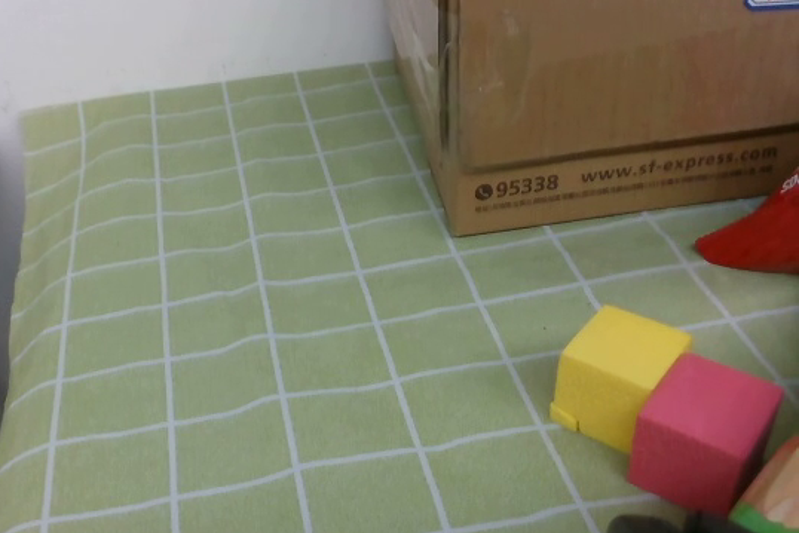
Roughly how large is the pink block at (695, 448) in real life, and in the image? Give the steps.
Actual size ≈ 5.1 cm
Edge pixels: (675, 502), (728, 366)
Size in pixels = √((728 - 675)² + (502 - 366)²) = 146 px
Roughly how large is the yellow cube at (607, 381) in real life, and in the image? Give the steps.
Actual size ≈ 5.0 cm
Edge pixels: (578, 431), (646, 318)
Size in pixels = √((646 - 578)² + (431 - 318)²) = 132 px
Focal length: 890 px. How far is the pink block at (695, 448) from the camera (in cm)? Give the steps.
Distance from the camera = focal length × actual size / size in pixels = 890 × 5.1 / 146 = 31.1 cm
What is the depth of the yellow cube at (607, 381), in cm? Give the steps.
Distance from the camera = focal length × actual size / size in pixels = 890 × 5.0 / 132 = 33.7 cm
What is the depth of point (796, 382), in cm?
35.9
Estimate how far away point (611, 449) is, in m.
0.342
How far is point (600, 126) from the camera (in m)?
0.413
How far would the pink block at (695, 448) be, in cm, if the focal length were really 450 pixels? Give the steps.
Distance from the camera = focal length × actual size / size in pixels = 450 × 5.1 / 146 = 15.7 cm
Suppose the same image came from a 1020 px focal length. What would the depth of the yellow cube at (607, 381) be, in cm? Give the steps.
Distance from the camera = focal length × actual size / size in pixels = 1020 × 5.0 / 132 = 38.6 cm
